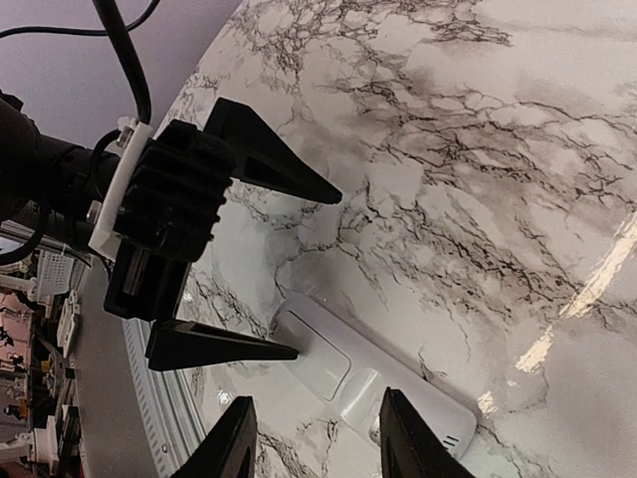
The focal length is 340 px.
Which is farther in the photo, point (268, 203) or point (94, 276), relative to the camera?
point (94, 276)

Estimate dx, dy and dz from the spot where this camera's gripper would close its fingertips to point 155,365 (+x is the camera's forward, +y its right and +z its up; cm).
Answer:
(4.4, -7.3, -0.8)

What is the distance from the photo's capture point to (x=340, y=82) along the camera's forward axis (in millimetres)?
267

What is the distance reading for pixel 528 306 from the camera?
0.441 feet

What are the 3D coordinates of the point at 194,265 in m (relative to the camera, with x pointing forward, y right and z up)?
(0.345, -0.122, -0.030)

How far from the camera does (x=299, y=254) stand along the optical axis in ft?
0.80

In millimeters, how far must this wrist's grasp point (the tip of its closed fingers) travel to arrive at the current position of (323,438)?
118

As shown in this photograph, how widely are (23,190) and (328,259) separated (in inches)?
7.22

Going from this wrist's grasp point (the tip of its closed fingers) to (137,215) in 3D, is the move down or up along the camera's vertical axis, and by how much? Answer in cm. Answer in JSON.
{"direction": "up", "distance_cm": 6.1}

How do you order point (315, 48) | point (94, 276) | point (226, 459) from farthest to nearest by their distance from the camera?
point (94, 276)
point (315, 48)
point (226, 459)

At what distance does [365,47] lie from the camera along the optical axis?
25.9 centimetres

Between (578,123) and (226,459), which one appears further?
(578,123)

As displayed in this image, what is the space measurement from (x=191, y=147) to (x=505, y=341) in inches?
6.83

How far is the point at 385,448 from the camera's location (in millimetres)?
89

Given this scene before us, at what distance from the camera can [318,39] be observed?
1.023 ft

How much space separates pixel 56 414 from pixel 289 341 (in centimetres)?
98.0

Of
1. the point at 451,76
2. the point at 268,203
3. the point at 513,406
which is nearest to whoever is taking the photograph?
the point at 513,406

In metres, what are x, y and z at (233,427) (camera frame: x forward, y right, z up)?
(0.073, -0.019, -0.046)

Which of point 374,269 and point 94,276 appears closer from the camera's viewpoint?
point 374,269

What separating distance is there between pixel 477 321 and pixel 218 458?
13.4 cm

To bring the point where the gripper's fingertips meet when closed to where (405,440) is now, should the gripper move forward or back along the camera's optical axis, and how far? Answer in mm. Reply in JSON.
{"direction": "back", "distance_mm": 22}

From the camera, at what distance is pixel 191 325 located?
17.8 cm

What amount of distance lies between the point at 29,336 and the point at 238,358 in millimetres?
3573

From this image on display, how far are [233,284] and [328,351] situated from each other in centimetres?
13.6

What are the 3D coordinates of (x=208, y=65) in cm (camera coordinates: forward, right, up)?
(52.1, -17.5, 29.3)

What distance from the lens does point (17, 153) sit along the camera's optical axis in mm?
107

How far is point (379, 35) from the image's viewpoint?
0.824 feet
